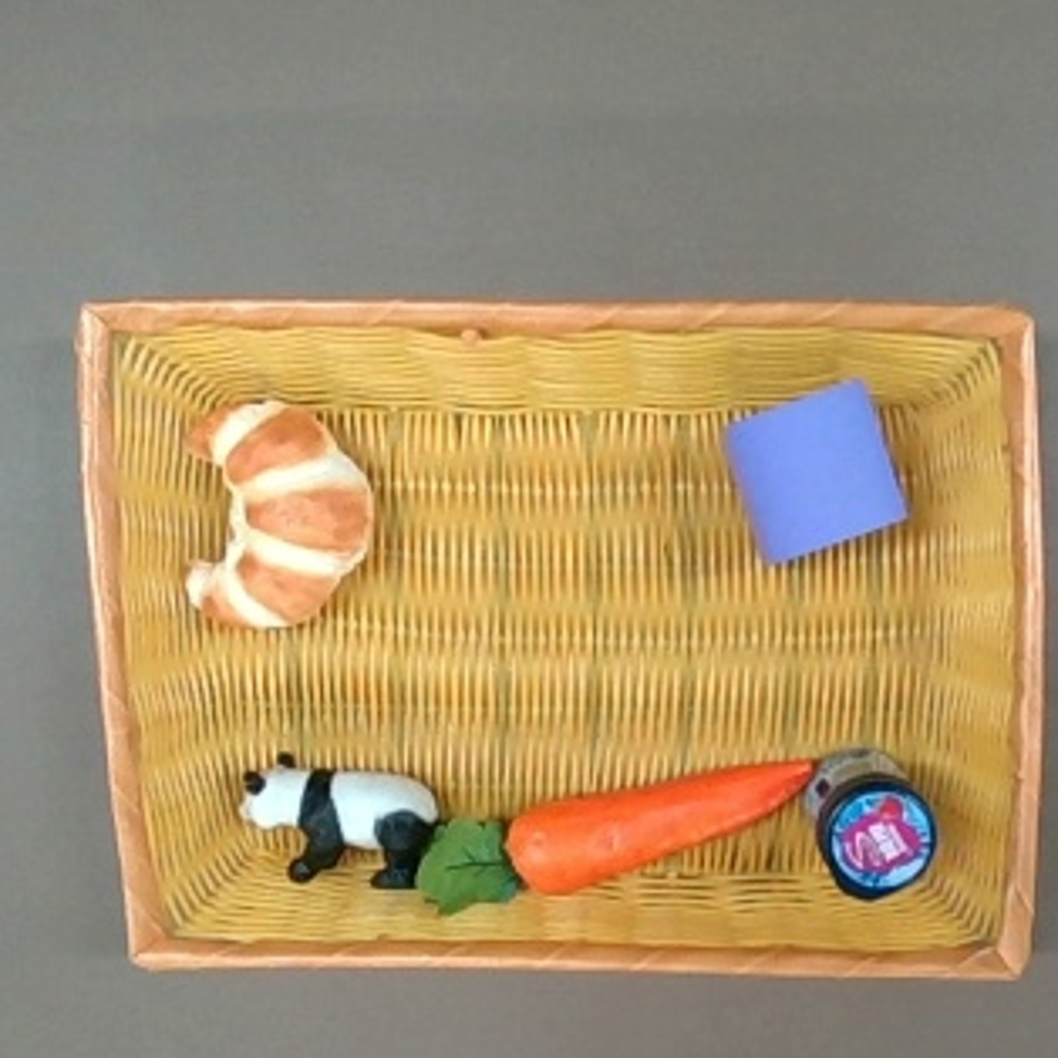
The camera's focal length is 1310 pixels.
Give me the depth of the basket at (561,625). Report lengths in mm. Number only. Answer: 610
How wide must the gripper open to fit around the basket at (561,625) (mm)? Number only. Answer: 279
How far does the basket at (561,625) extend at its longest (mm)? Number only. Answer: 398
